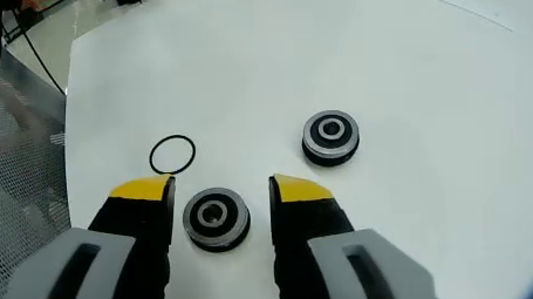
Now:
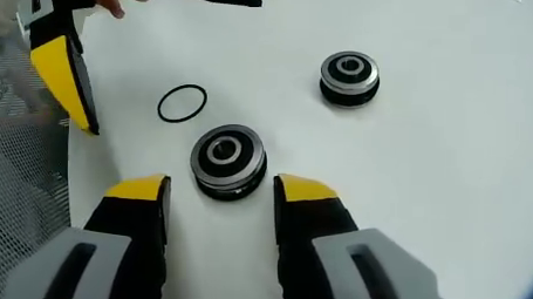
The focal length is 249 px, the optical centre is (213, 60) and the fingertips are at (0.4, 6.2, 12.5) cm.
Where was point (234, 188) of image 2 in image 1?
[223, 244]
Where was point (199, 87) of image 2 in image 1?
[188, 138]
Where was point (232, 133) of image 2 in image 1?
[219, 196]
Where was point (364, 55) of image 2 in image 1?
[345, 114]
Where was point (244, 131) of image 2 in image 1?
[229, 195]
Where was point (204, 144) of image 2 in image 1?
[194, 206]
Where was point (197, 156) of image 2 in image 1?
[188, 216]
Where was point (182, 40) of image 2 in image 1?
[168, 81]
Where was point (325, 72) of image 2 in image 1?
[307, 133]
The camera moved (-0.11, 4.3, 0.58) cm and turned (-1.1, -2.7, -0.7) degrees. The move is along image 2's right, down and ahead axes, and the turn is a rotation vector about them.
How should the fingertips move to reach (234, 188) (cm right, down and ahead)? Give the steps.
Same point in image 1: (223, 244)
Lens distortion: too large to triangulate
Estimated depth ≈ 11.5 cm
Right of the camera ≈ 1.1 cm
Down from the camera ≈ 6.5 cm
Offset = (right, down, depth) - fingertips = (1.1, 6.5, 11.5) - (0.4, 6.2, 12.5) = (0.7, 0.3, -1.0) cm
Between the fingers? yes
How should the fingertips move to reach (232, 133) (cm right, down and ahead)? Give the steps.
Same point in image 1: (219, 196)
Lens distortion: too large to triangulate
Estimated depth ≈ 13.7 cm
Right of the camera = (x - centre x) · depth / focal length = (232 - 213) · 13.7 / 249 = 1.0 cm
Down from the camera = (y - centre y) · depth / focal length = (133 - 60) · 13.7 / 249 = 4.0 cm
Offset = (right, down, depth) - fingertips = (1.0, 4.0, 13.7) - (0.4, 6.2, 12.5) = (0.6, -2.2, 1.2) cm
Between the fingers? no
